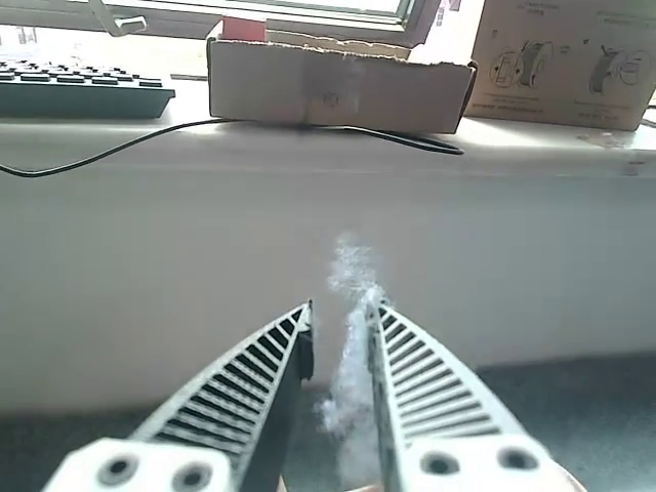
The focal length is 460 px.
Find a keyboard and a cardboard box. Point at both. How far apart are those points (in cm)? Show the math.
Keyboard: at (77, 94), depth ≈ 29.1 cm
Cardboard box: at (328, 92), depth ≈ 31.1 cm
Offset across the image ≈ 15.7 cm
Depth offset = 31.1 - 29.1 = 2.0 cm
Total distance = √(offset across the image² + depth offset²) = √(15.7² + 2.0²) = 15.8 cm
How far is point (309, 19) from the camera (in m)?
0.626
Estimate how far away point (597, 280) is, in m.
0.493
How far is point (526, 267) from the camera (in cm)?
46.0
